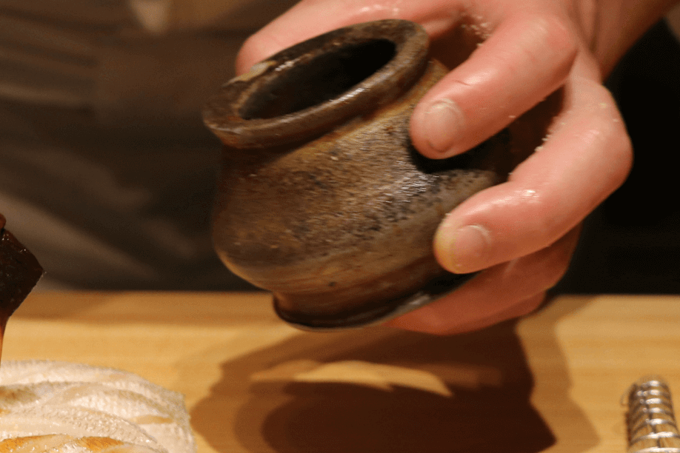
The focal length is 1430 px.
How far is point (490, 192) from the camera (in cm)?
37.2
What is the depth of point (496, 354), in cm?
49.8
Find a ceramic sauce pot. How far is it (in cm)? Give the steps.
Location: (338, 176)
Edges: (338, 31), (341, 327)
Apparent size = √((341 − 338)² + (327 − 31)²) = 296 px
Real size ≈ 7.6 cm
Distance = focal length × real size ÷ apparent size = 1430 × 7.6 ÷ 296 = 36.7 cm
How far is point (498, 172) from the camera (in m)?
0.380
